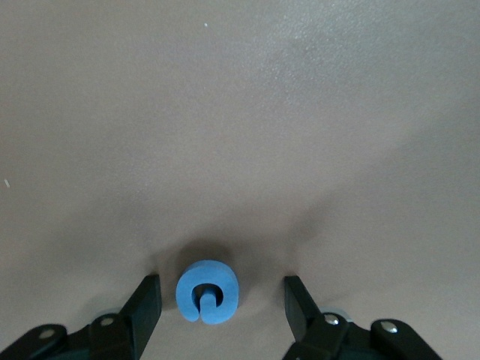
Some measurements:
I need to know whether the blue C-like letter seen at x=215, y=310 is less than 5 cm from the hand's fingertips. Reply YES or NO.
YES
